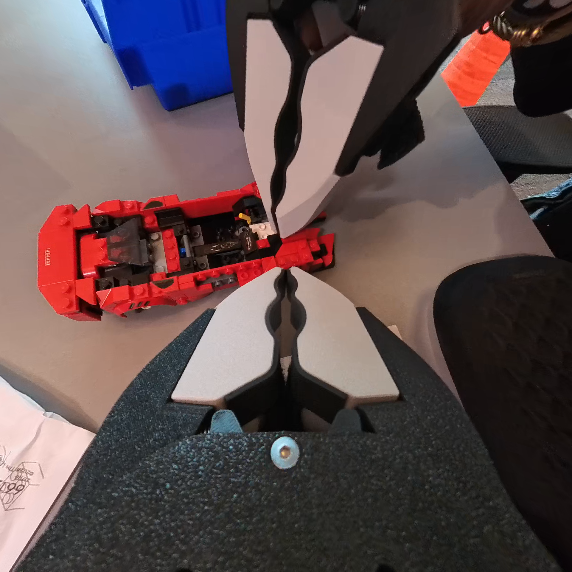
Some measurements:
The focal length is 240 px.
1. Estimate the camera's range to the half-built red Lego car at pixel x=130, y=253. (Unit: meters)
0.136
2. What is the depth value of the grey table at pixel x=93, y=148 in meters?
0.194
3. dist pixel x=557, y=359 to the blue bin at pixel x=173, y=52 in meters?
0.328
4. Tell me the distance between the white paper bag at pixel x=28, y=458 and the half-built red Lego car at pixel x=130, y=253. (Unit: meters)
0.114
